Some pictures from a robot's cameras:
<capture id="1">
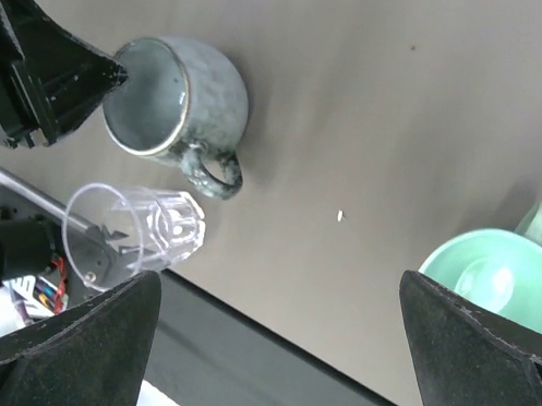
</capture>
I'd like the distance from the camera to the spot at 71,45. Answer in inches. ~10.0 inches
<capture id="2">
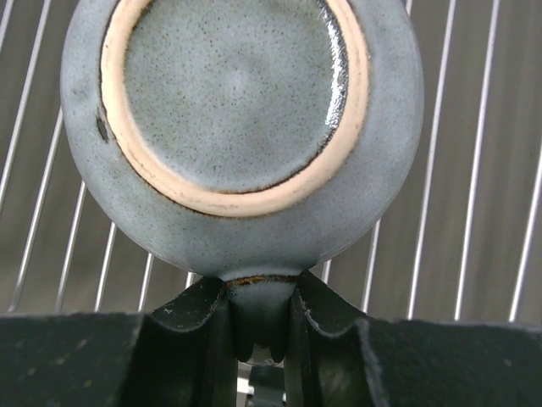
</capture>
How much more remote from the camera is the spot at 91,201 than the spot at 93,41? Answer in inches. ~5.6 inches
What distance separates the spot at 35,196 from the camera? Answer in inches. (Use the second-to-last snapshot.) ~19.3 inches
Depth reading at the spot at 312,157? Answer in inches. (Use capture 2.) ~3.2 inches
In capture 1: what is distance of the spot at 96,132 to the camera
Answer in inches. ~17.6 inches
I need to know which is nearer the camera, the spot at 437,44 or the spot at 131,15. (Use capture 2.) The spot at 131,15
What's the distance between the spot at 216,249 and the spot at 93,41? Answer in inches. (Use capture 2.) ~2.4 inches
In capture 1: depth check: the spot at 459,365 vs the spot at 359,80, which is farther The spot at 359,80
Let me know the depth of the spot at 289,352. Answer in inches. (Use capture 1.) ~14.3 inches
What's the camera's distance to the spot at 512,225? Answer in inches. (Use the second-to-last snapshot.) ~11.0 inches
